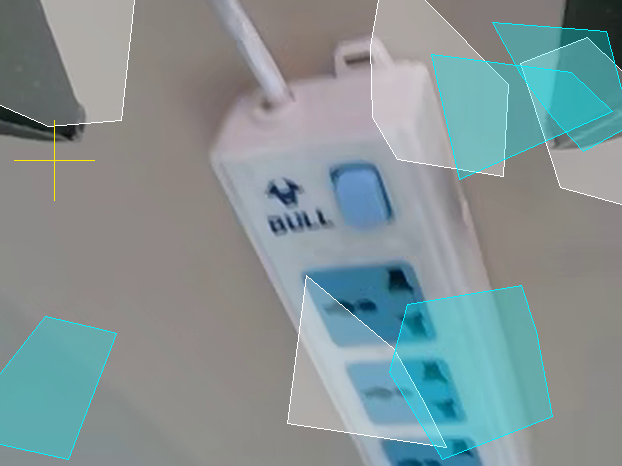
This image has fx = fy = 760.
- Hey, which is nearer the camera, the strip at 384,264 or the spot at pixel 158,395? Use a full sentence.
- Between the strip at 384,264 and the spot at pixel 158,395, the one more in the foreground is the strip at 384,264.
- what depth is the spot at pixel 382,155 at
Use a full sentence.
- By my estimate, the spot at pixel 382,155 is 19.0 centimetres from the camera.
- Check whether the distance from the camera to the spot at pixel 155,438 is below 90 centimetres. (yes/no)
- Yes
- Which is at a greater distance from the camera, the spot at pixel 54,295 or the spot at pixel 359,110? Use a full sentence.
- Measured from the camera, the farther of the spot at pixel 54,295 and the spot at pixel 359,110 is the spot at pixel 54,295.
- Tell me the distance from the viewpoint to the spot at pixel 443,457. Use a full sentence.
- Along the camera's viewing axis, the spot at pixel 443,457 is 26.5 centimetres out.
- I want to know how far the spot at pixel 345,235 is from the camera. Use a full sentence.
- The distance between the lens and the spot at pixel 345,235 is 20.9 centimetres.
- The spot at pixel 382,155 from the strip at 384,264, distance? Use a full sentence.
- The Euclidean distance from the spot at pixel 382,155 to the strip at 384,264 measures 3.6 centimetres.
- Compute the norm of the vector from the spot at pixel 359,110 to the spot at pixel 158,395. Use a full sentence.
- Measured point to point, the spot at pixel 359,110 and the spot at pixel 158,395 are 19.5 centimetres apart.
